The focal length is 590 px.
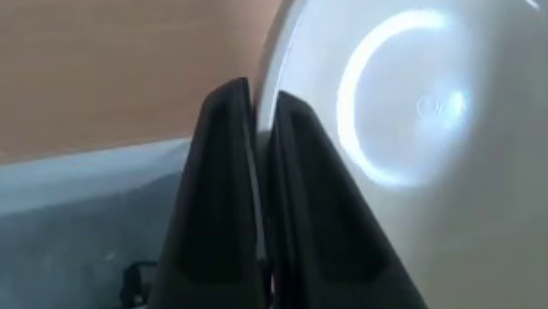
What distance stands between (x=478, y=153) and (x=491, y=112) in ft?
0.045

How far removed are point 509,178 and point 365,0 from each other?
0.077 metres

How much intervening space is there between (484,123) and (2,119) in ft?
0.503

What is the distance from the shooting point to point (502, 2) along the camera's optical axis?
18.2cm

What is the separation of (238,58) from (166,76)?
0.031m

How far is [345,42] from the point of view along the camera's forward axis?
16.7 cm

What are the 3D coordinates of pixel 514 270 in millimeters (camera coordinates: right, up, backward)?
(74, -36, -189)

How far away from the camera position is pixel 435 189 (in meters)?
0.191

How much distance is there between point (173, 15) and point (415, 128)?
0.097m

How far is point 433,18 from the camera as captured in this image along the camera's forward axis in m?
0.179

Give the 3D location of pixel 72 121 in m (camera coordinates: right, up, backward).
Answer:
(-0.067, 0.011, -0.189)

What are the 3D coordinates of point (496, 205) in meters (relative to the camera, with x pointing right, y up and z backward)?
(0.070, -0.016, -0.194)

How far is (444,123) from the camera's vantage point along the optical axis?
189mm

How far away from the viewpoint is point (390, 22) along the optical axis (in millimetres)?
174

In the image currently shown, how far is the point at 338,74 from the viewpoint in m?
0.172

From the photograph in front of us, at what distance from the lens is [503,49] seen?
7.38 inches

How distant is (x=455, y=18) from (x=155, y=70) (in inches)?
3.99

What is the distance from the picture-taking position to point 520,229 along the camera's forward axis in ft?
0.635
